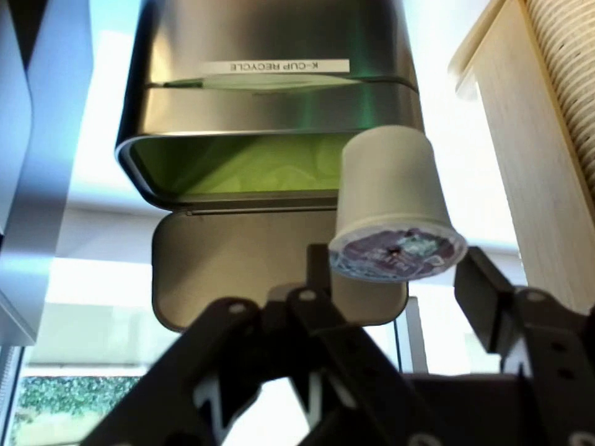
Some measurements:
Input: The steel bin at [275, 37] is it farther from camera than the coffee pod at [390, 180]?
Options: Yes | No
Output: Yes
